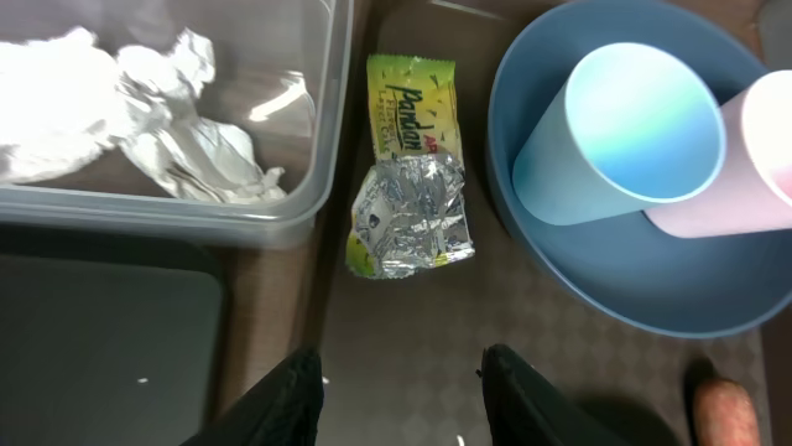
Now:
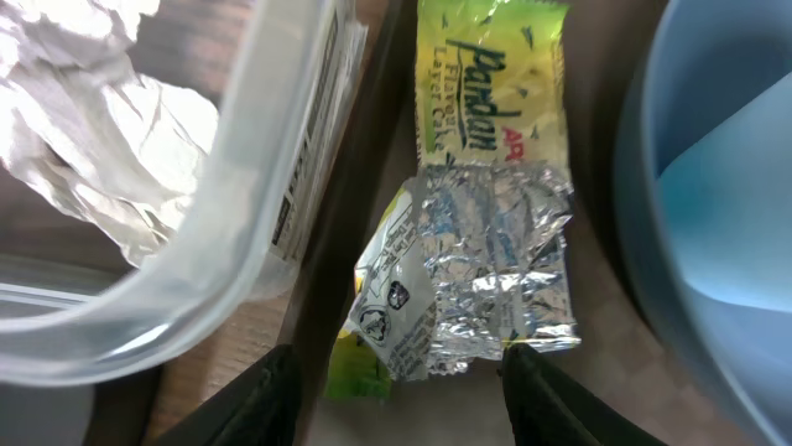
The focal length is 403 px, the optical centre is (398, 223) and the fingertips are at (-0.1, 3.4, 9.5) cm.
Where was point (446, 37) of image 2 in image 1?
[385, 84]
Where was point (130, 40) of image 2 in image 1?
[197, 98]
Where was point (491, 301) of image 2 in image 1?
[425, 236]
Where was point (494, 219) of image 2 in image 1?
[423, 190]
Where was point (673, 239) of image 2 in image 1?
[520, 196]
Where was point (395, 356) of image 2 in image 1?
[375, 250]
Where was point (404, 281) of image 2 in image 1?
[376, 214]
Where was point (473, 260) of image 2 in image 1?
[413, 215]
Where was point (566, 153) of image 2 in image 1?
[460, 148]
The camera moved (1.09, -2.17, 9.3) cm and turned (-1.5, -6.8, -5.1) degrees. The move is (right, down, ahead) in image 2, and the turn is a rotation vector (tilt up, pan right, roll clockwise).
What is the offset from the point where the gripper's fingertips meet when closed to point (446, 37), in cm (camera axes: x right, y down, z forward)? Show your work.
In image 1: (385, 84)
Lens distortion: small
Without the rotation = (385, 84) rotated by (1.5, 6.8, 5.1) degrees = (446, 73)
Parallax in y = 73 - 37 = 36 px
Pixels from centre = 73 - 223 = -150 px
Depth = (focal length · move down - pixels from centre · move ahead) / parallax = (403 · (-2.17) - (-150) · 9.3) / 36 = (-874.51 - (-1395)) / 36 = 520.49 / 36 = 14.5 cm
Right of the camera = (x - centre x) · depth / focal length = (446 - 398) · 14.5 / 403 = 1.7 cm
Down from the camera = (y - centre y) · depth / focal length = (37 - 223) · 14.5 / 403 = -6.7 cm
From the fingertips = (right, down, depth) - fingertips = (1.7, -6.7, 14.5) - (-0.1, 3.4, 9.5) = (1.8, -10.1, 5.0) cm
Is that point where the fingertips would close? no
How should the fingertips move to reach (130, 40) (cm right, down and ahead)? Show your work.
In image 1: (197, 98)
Lens distortion: small
Without the rotation = (197, 98) rotated by (1.5, 6.8, 5.1) degrees = (264, 78)
Parallax in x = 264 - 130 = 134 px
Pixels from centre = 264 - 398 = -134 px
Depth = (focal length · move right - pixels from centre · move ahead) / parallax = (403 · 1.09 - (-134) · 9.3) / 134 = (439.27 - (-1246.2)) / 134 = 1685.47 / 134 = 12.6 cm
Right of the camera = (x - centre x) · depth / focal length = (130 - 398) · 12.6 / 403 = -8.4 cm
Down from the camera = (y - centre y) · depth / focal length = (40 - 223) · 12.6 / 403 = -5.7 cm
From the fingertips = (right, down, depth) - fingertips = (-8.4, -5.7, 12.6) - (-0.1, 3.4, 9.5) = (-8.3, -9.1, 3.1) cm
Is that point where the fingertips would close? no
